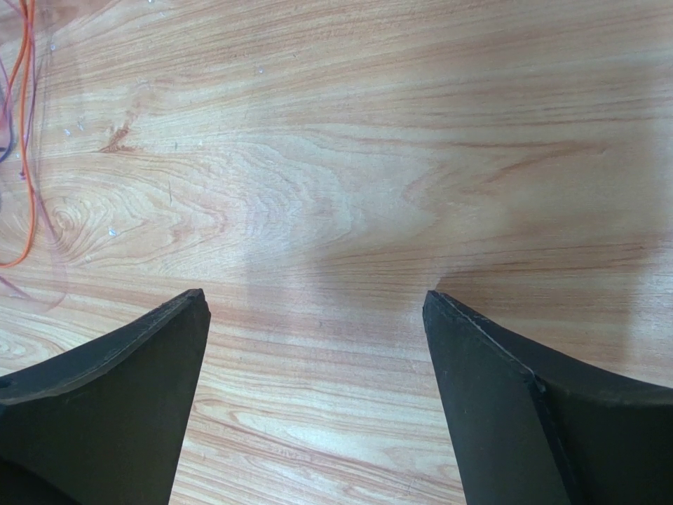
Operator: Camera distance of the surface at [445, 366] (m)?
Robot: From where the picture was taken, the surface at [445, 366] is about 0.134 m away.
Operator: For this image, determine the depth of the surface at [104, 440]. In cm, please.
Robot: The distance from the camera to the surface at [104, 440] is 7.9 cm.
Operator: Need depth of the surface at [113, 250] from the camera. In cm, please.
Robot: The distance between the lens and the surface at [113, 250] is 22.3 cm.
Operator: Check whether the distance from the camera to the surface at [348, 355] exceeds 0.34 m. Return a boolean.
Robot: false
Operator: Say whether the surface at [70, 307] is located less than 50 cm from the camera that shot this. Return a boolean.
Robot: true
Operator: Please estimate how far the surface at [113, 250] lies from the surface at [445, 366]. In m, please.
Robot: The surface at [445, 366] lies at a distance from the surface at [113, 250] of about 0.173 m.
